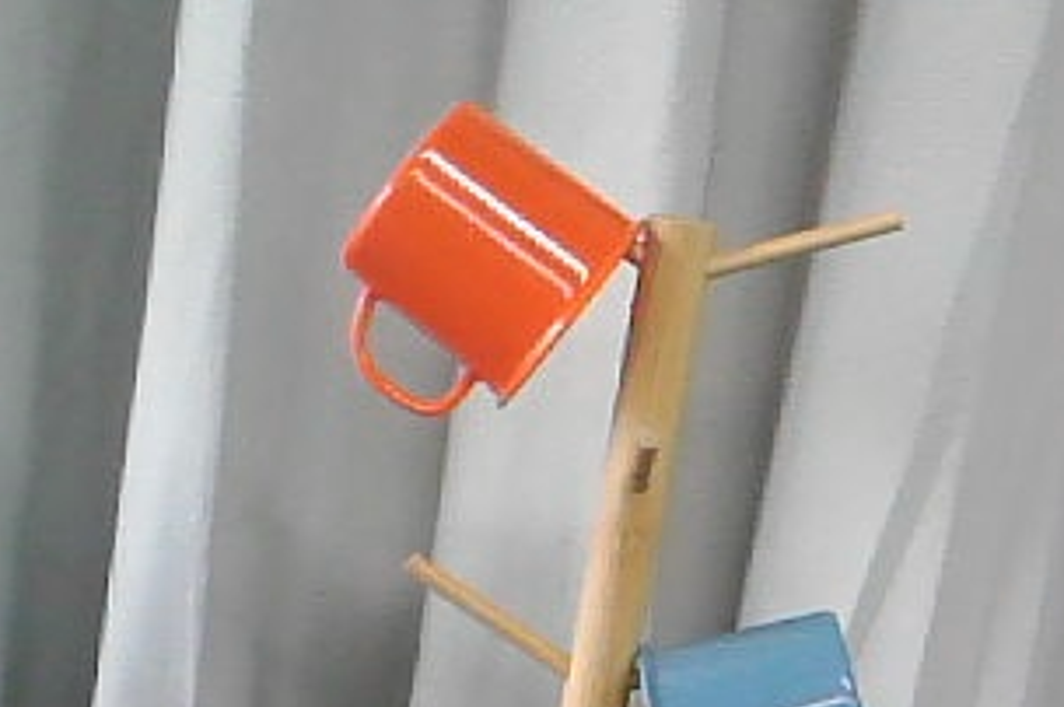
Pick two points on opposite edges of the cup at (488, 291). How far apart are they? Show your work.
True size ≈ 6.7 cm
Edge pixels: (373, 205), (555, 342)
Size in the image = √((555 - 373)² + (342 - 205)²) = 228 px
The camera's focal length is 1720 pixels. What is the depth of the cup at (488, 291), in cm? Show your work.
Depth = focal length × true size / size in the image = 1720 × 6.7 / 228 = 50.5 cm
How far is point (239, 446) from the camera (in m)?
0.712
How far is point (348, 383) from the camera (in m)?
0.722
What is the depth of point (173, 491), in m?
0.716
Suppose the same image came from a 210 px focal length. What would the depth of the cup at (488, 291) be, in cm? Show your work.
Depth = focal length × true size / size in the image = 210 × 6.7 / 228 = 6.2 cm
